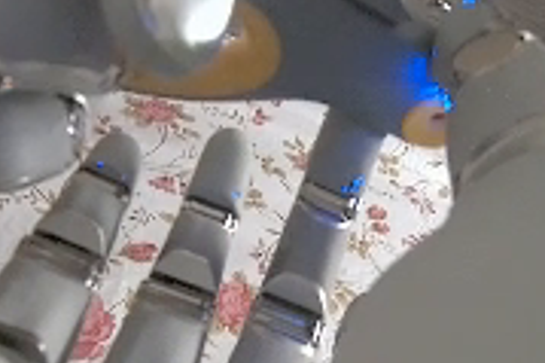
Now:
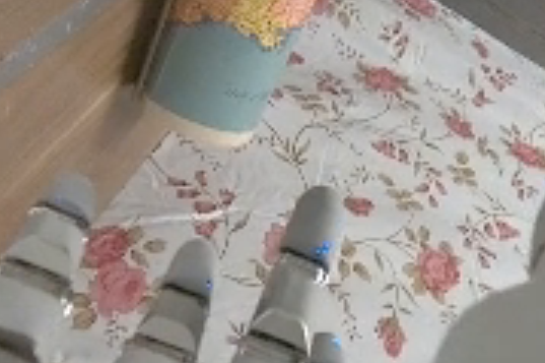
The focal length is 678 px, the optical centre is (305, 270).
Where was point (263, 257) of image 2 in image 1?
hidden
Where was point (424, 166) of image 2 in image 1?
hidden
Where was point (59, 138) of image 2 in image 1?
out of view
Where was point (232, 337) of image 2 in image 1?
out of view
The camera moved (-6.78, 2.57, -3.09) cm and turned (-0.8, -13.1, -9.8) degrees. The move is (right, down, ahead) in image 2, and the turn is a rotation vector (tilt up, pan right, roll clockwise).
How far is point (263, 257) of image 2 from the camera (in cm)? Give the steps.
Same point in image 1: hidden, so can't triangulate
Depth by eye ≈ 72.9 cm
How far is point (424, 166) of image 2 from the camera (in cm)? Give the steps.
Same point in image 1: hidden, so can't triangulate
Depth by eye ≈ 92.4 cm
